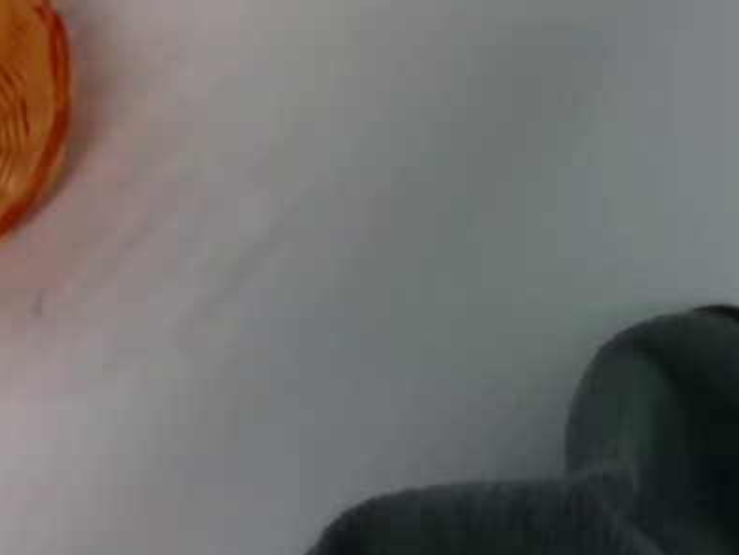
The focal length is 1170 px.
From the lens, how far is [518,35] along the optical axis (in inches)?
13.39

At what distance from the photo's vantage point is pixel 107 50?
345 mm

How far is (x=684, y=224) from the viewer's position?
0.336m

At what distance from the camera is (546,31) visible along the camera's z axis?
13.38 inches

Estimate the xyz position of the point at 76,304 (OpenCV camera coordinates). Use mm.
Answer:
(-84, 8, 343)

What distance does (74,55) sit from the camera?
1.133ft

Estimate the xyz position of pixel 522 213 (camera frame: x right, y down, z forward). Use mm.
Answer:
(44, -19, 338)

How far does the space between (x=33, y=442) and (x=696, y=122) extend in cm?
21.1

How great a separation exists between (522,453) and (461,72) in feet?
0.365

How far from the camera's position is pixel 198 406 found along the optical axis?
340mm

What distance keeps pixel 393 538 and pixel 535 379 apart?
0.072 meters

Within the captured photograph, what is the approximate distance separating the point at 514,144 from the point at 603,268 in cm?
4.4

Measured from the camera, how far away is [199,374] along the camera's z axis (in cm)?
34.1

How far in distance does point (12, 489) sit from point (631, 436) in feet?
0.582

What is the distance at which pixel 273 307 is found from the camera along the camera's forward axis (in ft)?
1.117

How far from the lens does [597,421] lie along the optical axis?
0.939 feet

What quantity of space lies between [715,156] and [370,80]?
10.2 centimetres

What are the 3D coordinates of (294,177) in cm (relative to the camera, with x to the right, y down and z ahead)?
(-2.2, -2.9, 34.1)
